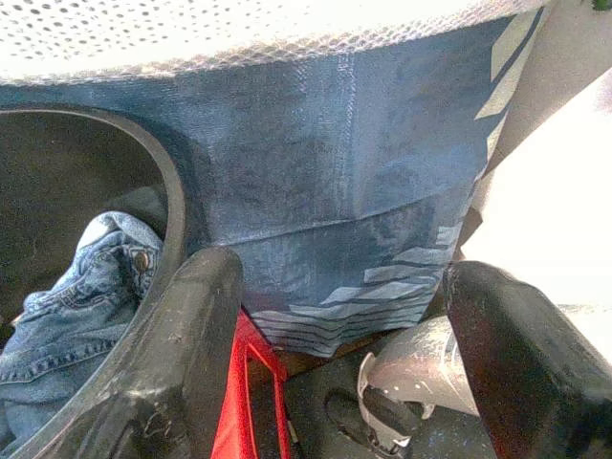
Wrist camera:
Question: What distance is the spot at pixel (499, 403) from the camera at? (in cm) No need to be exact.
Answer: 8

Question: What is the distance between the camera and the spot at pixel (325, 251)? (in cm) No need to be exact.
Answer: 51

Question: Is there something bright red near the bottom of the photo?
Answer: Yes, there is.

Question: Give me the depth of the dark blue cloth seen at (363, 181). (in cm) No need to be exact.
Answer: 44

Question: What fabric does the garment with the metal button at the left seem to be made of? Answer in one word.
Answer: Denim

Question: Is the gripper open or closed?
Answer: The gripper is open.

